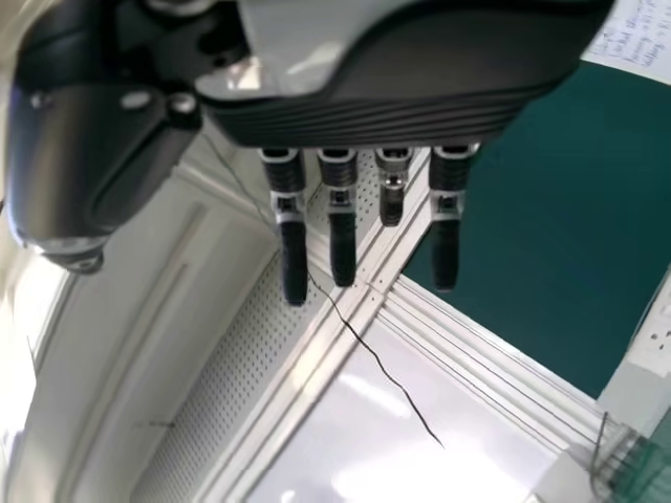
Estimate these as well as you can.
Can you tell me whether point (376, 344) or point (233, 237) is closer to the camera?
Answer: point (376, 344)
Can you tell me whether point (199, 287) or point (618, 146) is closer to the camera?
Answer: point (618, 146)
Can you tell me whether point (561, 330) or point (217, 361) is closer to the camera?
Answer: point (561, 330)
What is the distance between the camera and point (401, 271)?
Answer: 852 mm
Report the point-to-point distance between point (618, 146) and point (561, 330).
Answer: 389 mm
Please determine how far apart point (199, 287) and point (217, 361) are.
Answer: 233 mm
